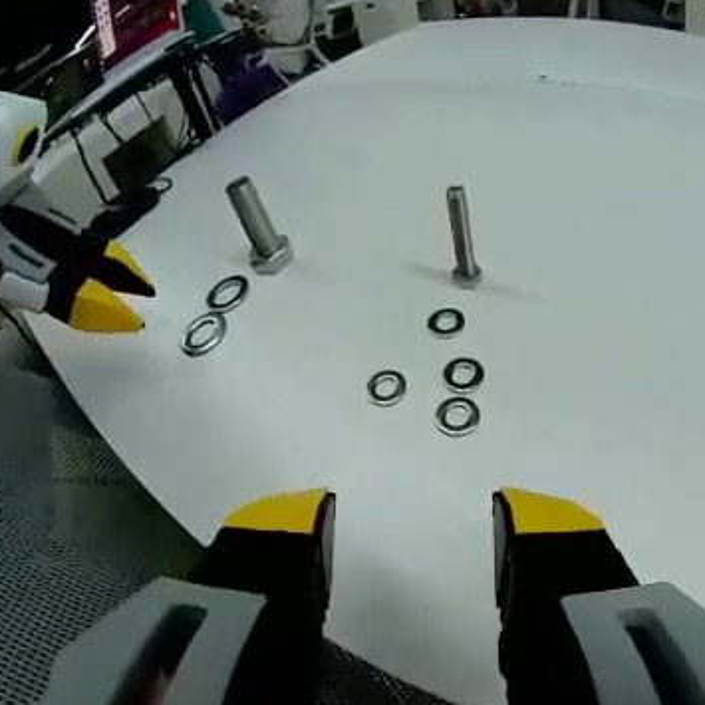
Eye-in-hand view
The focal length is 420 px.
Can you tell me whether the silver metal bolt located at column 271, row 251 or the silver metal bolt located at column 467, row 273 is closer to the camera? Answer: silver metal bolt located at column 467, row 273
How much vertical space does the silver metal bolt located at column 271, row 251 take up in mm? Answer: 65
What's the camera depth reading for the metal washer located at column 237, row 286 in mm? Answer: 290
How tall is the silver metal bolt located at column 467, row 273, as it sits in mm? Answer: 58
